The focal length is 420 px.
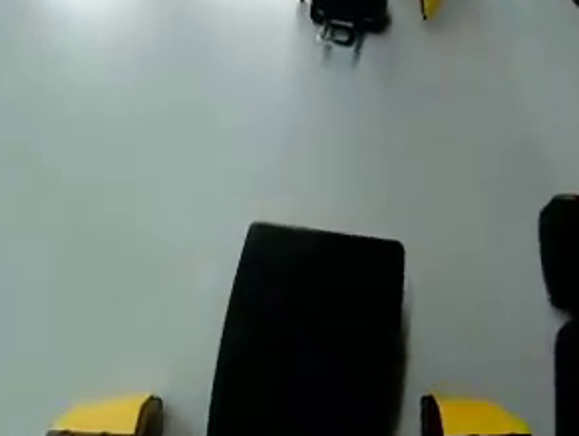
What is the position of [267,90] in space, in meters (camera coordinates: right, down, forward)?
(-0.011, -0.067, 0.213)

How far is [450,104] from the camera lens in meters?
0.208

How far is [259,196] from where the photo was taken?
0.568 feet

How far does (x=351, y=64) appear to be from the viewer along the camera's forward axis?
0.227 meters

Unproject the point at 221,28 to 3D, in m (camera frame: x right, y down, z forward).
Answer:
(-0.044, -0.123, 0.252)

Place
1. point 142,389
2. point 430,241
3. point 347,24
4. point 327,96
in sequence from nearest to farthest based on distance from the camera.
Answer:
point 142,389, point 430,241, point 327,96, point 347,24

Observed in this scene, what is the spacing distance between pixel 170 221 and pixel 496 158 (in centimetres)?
15.4

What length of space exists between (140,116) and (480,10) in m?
0.265

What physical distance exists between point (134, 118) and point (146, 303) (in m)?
0.104

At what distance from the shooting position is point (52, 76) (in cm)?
22.9

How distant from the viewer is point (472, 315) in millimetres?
142

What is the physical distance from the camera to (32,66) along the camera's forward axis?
23.8 centimetres

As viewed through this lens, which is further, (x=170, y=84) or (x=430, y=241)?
(x=170, y=84)

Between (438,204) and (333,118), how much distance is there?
6.7cm

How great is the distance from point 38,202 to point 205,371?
0.113 meters

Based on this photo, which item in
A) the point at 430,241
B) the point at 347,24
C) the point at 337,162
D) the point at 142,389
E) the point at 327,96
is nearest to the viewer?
the point at 142,389

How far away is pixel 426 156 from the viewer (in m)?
0.186

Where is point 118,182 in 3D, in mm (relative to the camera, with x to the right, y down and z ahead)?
(-77, -15, 178)

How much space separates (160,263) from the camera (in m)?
0.155

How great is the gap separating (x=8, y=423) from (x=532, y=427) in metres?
0.185

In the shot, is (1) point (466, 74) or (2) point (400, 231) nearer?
(2) point (400, 231)

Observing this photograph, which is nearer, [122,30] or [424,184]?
[424,184]

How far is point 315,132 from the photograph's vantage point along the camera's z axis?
0.195 metres
